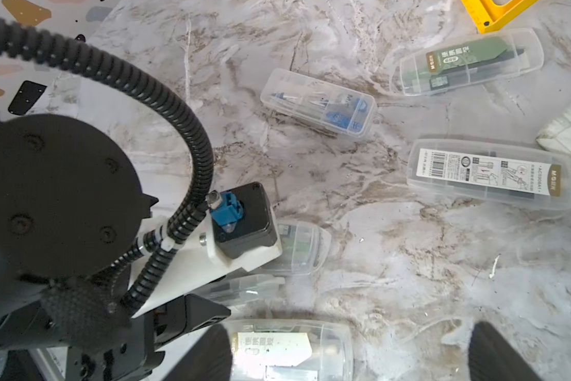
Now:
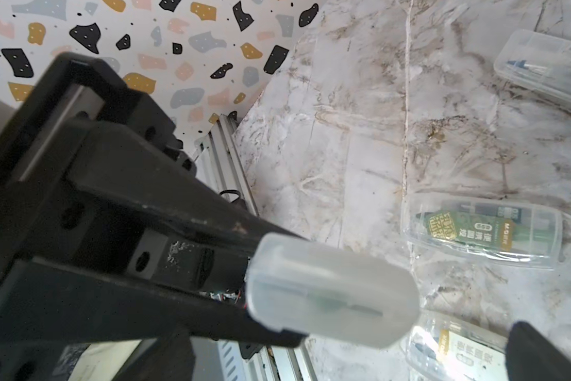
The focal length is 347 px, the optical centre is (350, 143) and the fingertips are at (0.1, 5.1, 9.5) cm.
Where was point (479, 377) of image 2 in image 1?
[264, 360]
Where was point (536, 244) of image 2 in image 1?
[300, 254]
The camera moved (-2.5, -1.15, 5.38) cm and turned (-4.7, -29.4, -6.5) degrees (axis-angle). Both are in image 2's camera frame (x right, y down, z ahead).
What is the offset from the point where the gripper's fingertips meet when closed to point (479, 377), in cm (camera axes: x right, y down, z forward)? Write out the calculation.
Match in image 1: (264, 360)
Lens distortion: small
Without the rotation = (264, 360) rotated by (4.7, 29.4, 6.5) degrees = (424, 320)
Shift in y = 320 − 377 = -57 px
Pixels from centre = 320 − 143 = 177 px
Depth = (focal length × move down − pixels from centre × move ahead) / shift = (347 × (-1.15) − 177 × 5.38) / (-57) = (-399.05 − 952.26) / (-57) = -1351.31 / (-57) = 23.7 cm
Right of the camera ≈ 8.9 cm
Down from the camera ≈ 14.9 cm
Offset = (right, down, depth) − fingertips = (8.9, 14.9, 23.7) − (0.1, 5.1, 9.5) = (8.8, 9.8, 14.2) cm
If I closed now, would that point be between the fingertips? no
